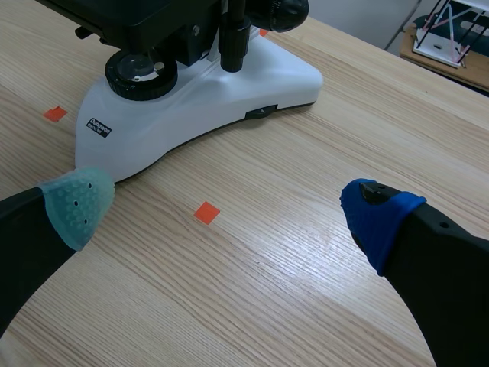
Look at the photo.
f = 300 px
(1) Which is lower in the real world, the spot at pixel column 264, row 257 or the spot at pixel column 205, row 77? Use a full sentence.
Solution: The one that's lower is the spot at pixel column 264, row 257.
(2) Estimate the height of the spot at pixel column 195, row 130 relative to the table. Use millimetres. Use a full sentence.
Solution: Relative to the table, the height of the spot at pixel column 195, row 130 is 26 millimetres.
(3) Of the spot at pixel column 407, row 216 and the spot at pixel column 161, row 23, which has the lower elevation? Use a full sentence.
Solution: Of the spot at pixel column 407, row 216 and the spot at pixel column 161, row 23, the spot at pixel column 161, row 23 is lower.
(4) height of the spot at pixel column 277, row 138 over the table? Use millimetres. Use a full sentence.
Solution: Measured up from the table, the spot at pixel column 277, row 138 is at 0 millimetres.
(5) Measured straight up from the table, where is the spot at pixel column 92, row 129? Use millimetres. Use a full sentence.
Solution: The spot at pixel column 92, row 129 is 55 millimetres above the table.
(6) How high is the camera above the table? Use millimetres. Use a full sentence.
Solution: The camera is 281 millimetres above the table.
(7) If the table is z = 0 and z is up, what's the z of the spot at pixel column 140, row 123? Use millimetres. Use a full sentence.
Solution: The spot at pixel column 140, row 123 is 64 millimetres above the table.
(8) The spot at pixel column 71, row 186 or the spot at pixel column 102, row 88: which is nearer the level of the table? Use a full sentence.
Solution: Of the spot at pixel column 71, row 186 and the spot at pixel column 102, row 88, the spot at pixel column 102, row 88 is lower.
